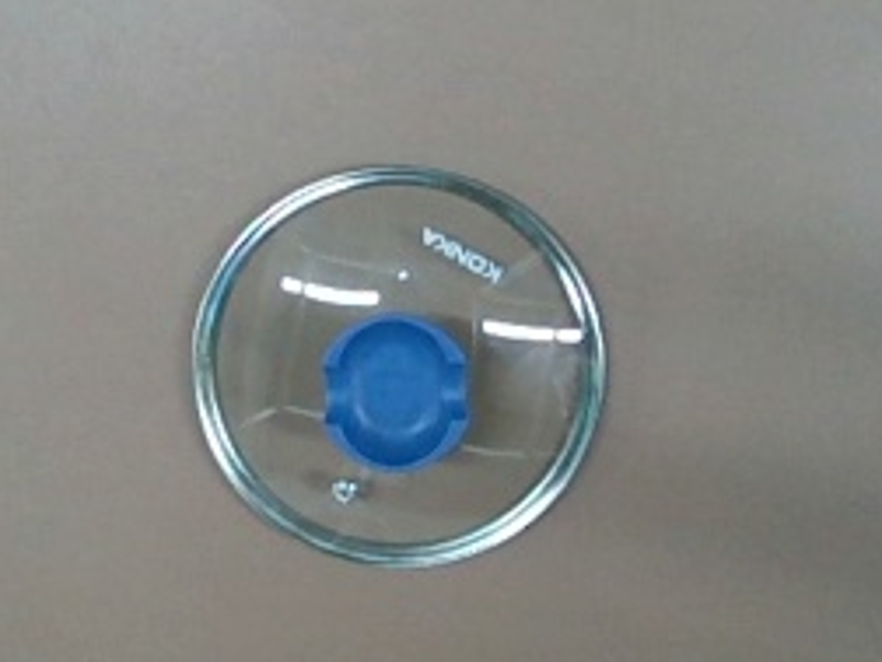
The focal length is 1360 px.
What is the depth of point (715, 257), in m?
0.565
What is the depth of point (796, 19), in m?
0.549
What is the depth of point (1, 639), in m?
0.606
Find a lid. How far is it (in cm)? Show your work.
Position in the image: (404, 366)
Endpoints: (194, 367), (603, 367)
Apparent size = 603 - 194 = 409 px
True size ≈ 17.3 cm
Depth = focal length · true size / apparent size = 1360 · 17.3 / 409 = 57.5 cm
